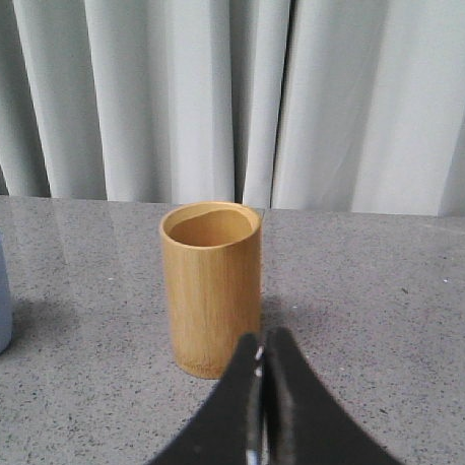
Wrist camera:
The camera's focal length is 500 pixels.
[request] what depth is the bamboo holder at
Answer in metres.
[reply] Around 0.441 m.
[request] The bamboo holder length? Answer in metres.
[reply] Around 0.147 m.
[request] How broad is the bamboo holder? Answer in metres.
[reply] Around 0.073 m.
